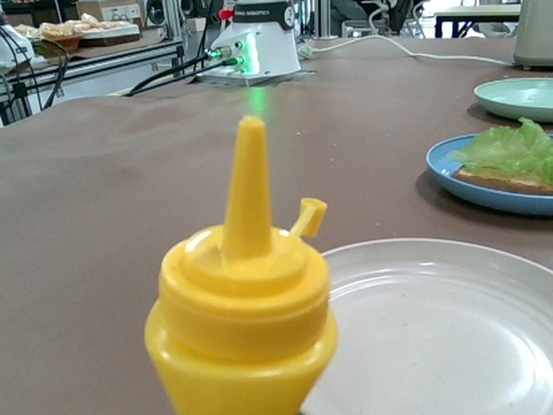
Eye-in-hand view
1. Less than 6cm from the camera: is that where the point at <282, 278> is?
no
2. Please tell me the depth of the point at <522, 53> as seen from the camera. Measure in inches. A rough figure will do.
roughly 42in
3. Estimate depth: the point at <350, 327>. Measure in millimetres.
roughly 313mm
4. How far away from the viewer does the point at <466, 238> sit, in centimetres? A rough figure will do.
roughly 43cm
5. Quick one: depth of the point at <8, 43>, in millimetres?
roughly 1611mm
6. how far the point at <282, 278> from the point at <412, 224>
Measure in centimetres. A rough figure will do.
roughly 36cm
